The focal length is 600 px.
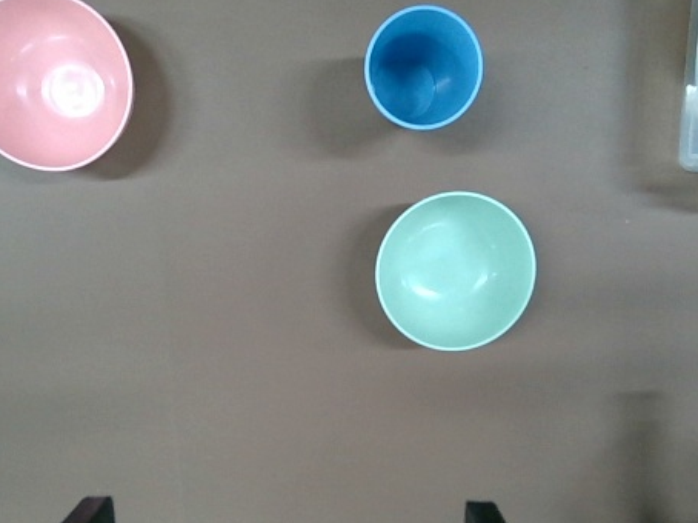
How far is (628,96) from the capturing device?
0.538 metres

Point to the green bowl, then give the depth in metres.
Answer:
(455, 271), 0.552 metres

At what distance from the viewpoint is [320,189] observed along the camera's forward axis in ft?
1.766

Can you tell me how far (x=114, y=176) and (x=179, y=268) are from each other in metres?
0.099

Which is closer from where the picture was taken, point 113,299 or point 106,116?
point 106,116

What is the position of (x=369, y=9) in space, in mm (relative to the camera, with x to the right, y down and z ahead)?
(17, -213, 518)

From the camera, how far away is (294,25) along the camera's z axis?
517 millimetres

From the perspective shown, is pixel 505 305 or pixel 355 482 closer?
pixel 505 305

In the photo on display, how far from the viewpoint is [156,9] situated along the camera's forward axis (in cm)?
50.9

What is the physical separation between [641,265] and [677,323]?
0.069m

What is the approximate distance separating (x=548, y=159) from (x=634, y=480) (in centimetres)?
33.5

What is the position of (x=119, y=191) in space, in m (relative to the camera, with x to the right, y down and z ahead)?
(-0.205, -0.062, 0.530)

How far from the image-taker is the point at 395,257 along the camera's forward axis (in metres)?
0.536

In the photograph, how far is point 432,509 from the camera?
588 mm

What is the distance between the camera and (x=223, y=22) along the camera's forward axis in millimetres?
514

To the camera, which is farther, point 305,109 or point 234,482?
point 234,482

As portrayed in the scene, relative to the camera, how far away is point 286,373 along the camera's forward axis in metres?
0.561

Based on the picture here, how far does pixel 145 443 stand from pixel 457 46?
0.450 meters
